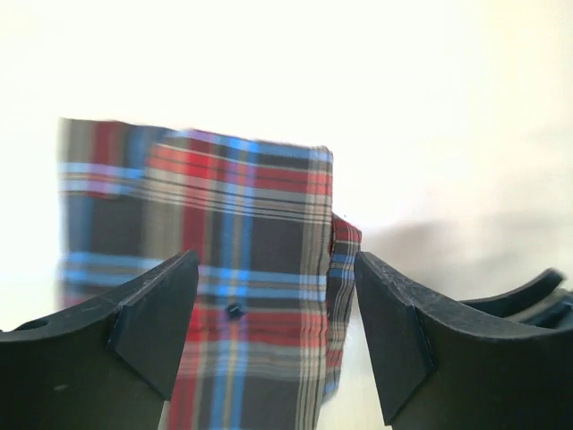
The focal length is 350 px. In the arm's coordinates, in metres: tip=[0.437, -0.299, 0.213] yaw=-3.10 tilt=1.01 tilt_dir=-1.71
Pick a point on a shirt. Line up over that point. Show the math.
Shirt: at (234, 233)
Going straight down, the gripper lands at: (234, 255)
Offset right in the picture ≈ 0.000 m
Offset up in the picture ≈ 0.018 m
Picture right, in the arm's axes = (cos(yaw), sin(yaw)) = (cos(-3.10), sin(-3.10)) = (-0.999, -0.042)
Picture up, in the arm's axes = (-sin(yaw), cos(yaw)) = (0.042, -0.999)
Move = offset right × picture right + offset up × picture up = 0.000 × (-0.999, -0.042) + 0.018 × (0.042, -0.999) = (0.001, -0.018) m
Goal = tip + move = (0.437, -0.299) + (0.001, -0.018) = (0.438, -0.317) m
Distance to move = √(0.001² + (-0.018)²) = 0.018 m
Lined up before moving (within 0.02 m)? 0.018 < 0.02, so yes
